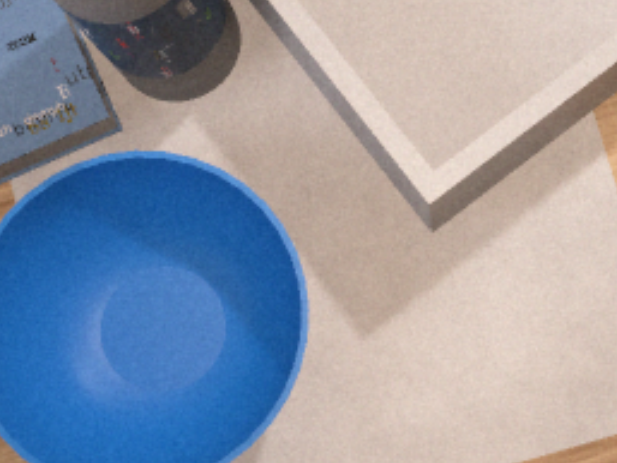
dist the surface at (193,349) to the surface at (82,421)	6 centimeters.
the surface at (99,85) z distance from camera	61 centimeters.
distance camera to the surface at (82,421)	57 centimeters.
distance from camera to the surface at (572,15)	59 centimeters.
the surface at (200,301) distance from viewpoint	58 centimeters.
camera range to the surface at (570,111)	54 centimeters.
